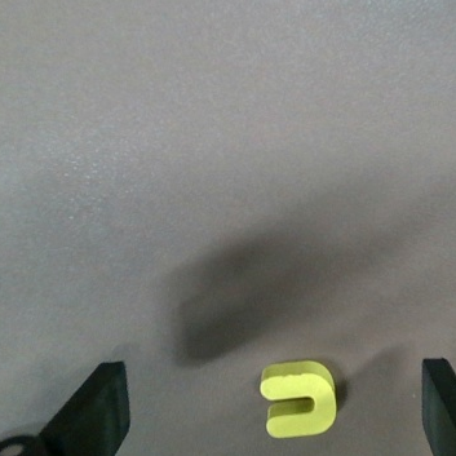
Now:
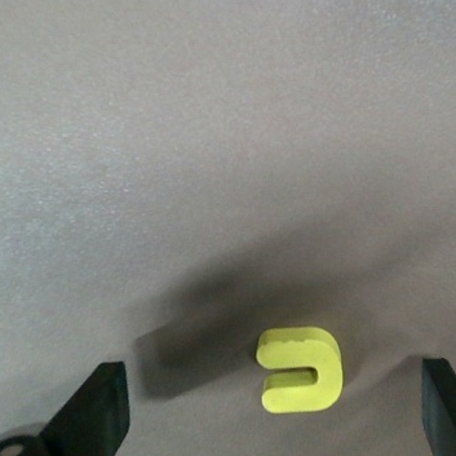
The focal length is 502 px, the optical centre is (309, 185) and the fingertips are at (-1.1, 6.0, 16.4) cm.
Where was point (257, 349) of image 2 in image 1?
[261, 381]
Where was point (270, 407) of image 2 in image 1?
[273, 433]
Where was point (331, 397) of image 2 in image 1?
[326, 422]
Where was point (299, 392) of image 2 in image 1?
[298, 419]
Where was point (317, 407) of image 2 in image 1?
[314, 431]
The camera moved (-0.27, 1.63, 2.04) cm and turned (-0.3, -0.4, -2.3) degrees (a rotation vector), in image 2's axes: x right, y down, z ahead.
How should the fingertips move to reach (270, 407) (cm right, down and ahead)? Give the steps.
In image 1: (273, 433)
Lens distortion: small
With the camera's turn undone = (273, 433) rotated by (0.3, 0.4, 2.3) degrees = (267, 428)
Parallax in y = 428 - 407 = 21 px
Pixels from centre = 428 - 185 = 243 px
Depth = (focal length · move down - pixels from centre · move ahead) / parallax = (502 · 1.63 - 243 · 2.04) / 21 = (818.26 - 495.72) / 21 = 322.54 / 21 = 15.4 cm
Right of the camera = (x - centre x) · depth / focal length = (270 - 309) · 15.4 / 502 = -1.2 cm
Down from the camera = (y - centre y) · depth / focal length = (407 - 185) · 15.4 / 502 = 6.8 cm
Offset = (right, down, depth) - fingertips = (-1.2, 6.8, 15.4) - (-1.1, 6.0, 16.4) = (-0.1, 0.8, -1.0) cm
Between the fingers? yes
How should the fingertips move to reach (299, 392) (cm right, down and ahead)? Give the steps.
In image 1: (298, 419)
Lens distortion: small
With the camera's turn undone = (298, 419) rotated by (0.3, 0.4, 2.3) degrees = (292, 415)
Parallax in y = 415 - 392 = 23 px
Pixels from centre = 415 - 185 = 230 px
Depth = (focal length · move down - pixels from centre · move ahead) / parallax = (502 · 1.63 - 230 · 2.04) / 23 = (818.26 - 469.2) / 23 = 349.06 / 23 = 15.2 cm
Right of the camera = (x - centre x) · depth / focal length = (299 - 309) · 15.2 / 502 = -0.3 cm
Down from the camera = (y - centre y) · depth / focal length = (392 - 185) · 15.2 / 502 = 6.3 cm
Offset = (right, down, depth) - fingertips = (-0.3, 6.3, 15.2) - (-1.1, 6.0, 16.4) = (0.8, 0.3, -1.2) cm
Between the fingers? yes
